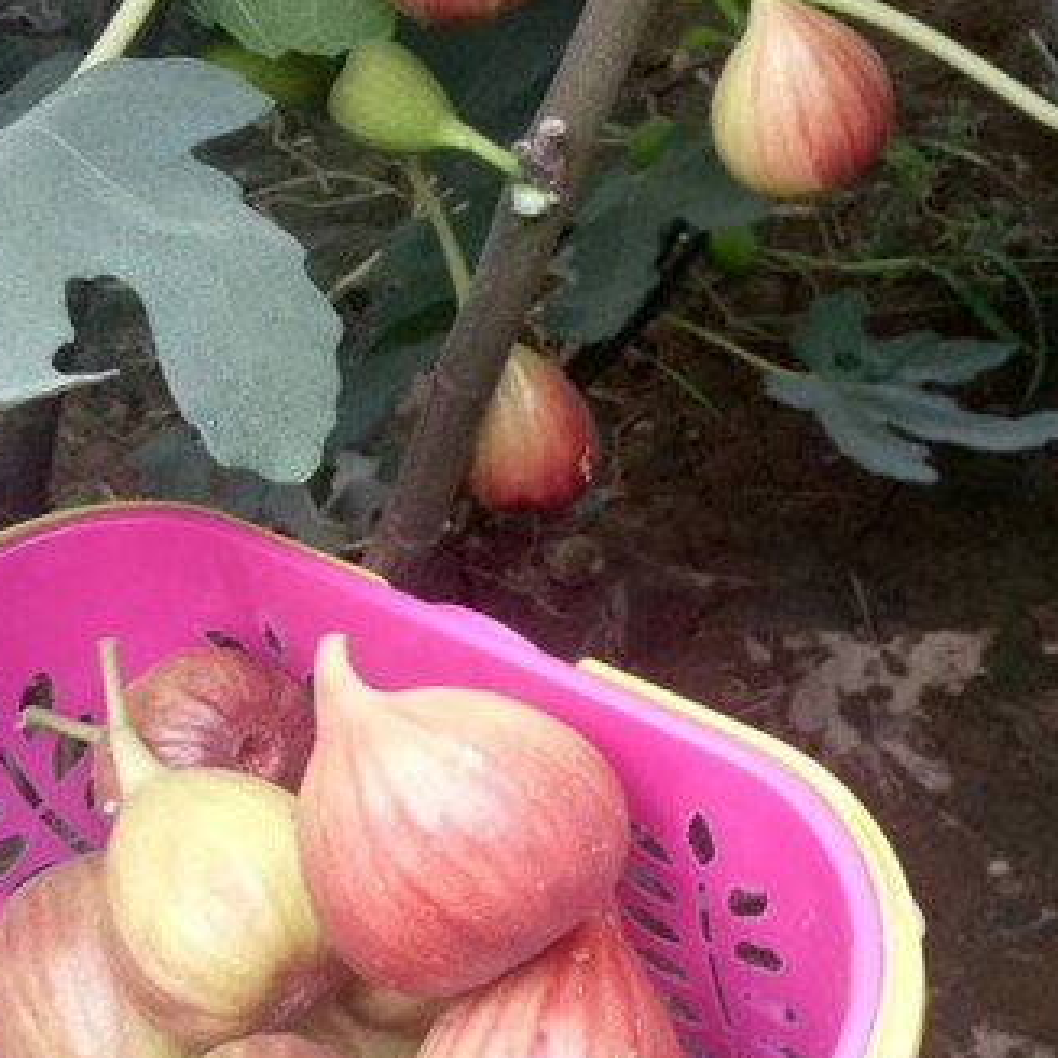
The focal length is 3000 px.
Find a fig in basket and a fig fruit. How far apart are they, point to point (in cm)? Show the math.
Fig in basket: pixel (208, 894), depth ≈ 59.4 cm
Fig fruit: pixel (451, 829), depth ≈ 57.5 cm
Offset in the image plane ≈ 5.2 cm
Depth offset = 59.4 − 57.5 = 1.9 cm
Total distance = √(offset in the image plane² + depth offset²) = √(5.2² + 1.9²) = 5.5 cm
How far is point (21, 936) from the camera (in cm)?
62.4
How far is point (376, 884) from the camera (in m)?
0.57
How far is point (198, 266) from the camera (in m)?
0.57
